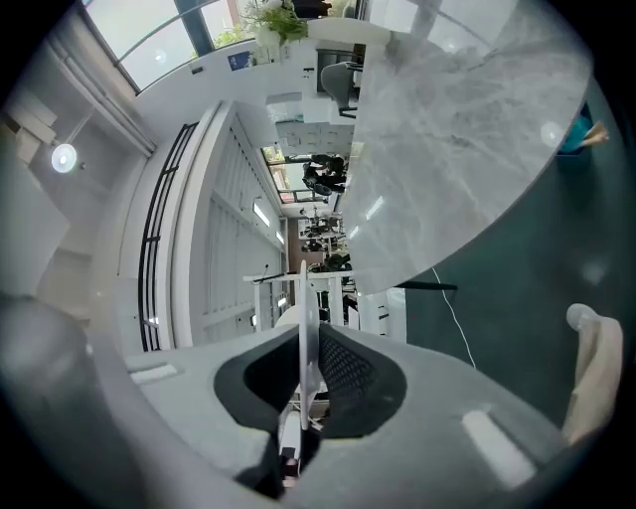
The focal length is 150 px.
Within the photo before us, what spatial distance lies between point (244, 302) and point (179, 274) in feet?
6.669

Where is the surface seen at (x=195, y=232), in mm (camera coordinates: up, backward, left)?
(252, -1514, 1439)

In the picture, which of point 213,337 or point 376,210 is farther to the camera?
point 213,337

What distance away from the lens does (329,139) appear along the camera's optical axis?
279.7 cm

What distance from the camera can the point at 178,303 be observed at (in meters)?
1.318

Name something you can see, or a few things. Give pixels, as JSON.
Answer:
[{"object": "marble table", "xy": [447, 130]}, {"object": "plate", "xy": [303, 329]}]

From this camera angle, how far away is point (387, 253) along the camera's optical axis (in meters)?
0.450

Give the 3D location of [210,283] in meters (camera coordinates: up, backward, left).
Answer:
(-0.491, -2.096, 1.683)

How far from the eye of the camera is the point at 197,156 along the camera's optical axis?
1.662 m

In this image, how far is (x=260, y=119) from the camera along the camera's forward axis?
8.201 ft

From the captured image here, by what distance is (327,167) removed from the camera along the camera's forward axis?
3658 millimetres

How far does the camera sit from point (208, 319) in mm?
1828

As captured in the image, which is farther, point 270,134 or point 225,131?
point 270,134

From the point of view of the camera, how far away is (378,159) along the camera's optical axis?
1.427ft

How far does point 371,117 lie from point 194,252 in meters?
2.010

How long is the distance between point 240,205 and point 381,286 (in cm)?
364.6

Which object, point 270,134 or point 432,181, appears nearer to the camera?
point 432,181

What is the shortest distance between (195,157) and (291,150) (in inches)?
81.52
